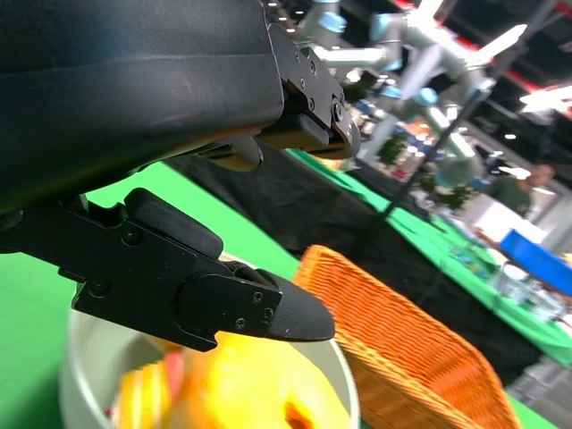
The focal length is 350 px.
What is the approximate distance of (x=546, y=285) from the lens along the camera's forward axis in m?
1.049

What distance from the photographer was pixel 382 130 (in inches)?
66.56

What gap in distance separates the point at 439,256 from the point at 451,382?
60.7cm

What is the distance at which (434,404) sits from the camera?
13.21 inches

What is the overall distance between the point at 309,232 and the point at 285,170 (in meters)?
0.203

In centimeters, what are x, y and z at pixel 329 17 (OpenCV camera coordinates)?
(11.7, -62.3, 109.6)

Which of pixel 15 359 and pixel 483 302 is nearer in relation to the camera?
pixel 15 359

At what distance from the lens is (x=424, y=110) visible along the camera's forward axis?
146.6 centimetres

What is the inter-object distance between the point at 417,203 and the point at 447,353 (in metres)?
1.015

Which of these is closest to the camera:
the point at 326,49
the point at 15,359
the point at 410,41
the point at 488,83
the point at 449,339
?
the point at 15,359

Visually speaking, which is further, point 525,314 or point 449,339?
point 525,314

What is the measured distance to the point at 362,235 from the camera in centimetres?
104.5

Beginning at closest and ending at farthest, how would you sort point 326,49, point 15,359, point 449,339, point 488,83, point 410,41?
point 15,359 → point 449,339 → point 488,83 → point 326,49 → point 410,41

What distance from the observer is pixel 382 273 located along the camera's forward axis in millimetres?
1071

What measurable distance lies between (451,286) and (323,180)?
0.486m

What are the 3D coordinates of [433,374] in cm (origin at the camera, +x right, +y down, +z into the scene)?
(20.1, 22.5, 49.3)

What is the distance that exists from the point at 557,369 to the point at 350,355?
39.10 inches

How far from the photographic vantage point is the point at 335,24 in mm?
1109

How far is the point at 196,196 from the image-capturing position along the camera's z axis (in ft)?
2.001

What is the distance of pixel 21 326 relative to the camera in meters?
0.265

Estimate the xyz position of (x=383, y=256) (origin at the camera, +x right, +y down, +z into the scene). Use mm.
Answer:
(276, 123, 1060)

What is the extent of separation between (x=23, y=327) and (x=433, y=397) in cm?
36.4

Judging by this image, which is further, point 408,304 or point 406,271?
point 406,271
